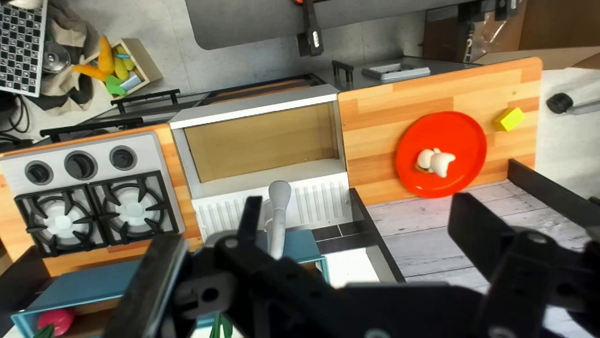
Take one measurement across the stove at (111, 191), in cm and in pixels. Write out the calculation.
True size ≈ 29.7 cm
Edges: (18, 208), (170, 181)
Size in the image = √((170 - 18)² + (208 - 181)²) = 154 px
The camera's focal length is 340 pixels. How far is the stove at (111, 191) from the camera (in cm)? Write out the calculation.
Distance = focal length · true size / size in the image = 340 · 29.7 / 154 = 65.6 cm
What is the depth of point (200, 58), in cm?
116.9
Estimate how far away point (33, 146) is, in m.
0.674
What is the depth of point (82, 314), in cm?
66.6
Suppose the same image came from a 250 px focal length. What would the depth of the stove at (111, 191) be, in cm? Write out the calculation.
Distance = focal length · true size / size in the image = 250 · 29.7 / 154 = 48.2 cm
